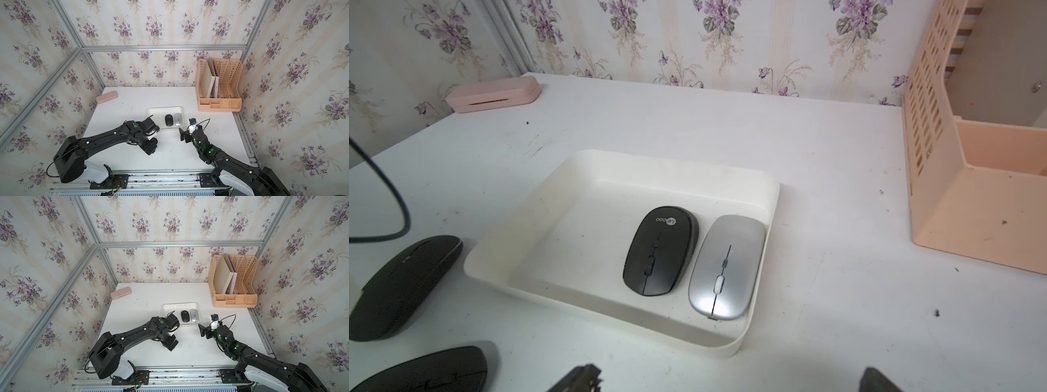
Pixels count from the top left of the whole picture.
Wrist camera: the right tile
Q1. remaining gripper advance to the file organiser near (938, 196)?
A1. 15.8cm.

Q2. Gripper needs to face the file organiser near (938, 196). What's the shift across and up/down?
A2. Right 18.6cm, then up 0.6cm.

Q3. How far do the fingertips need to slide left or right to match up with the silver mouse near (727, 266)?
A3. Right 0.6cm.

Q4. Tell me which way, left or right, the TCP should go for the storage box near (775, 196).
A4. Right.

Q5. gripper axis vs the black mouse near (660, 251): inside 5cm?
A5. No.

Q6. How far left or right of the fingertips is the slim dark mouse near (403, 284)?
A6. Left 30.9cm.

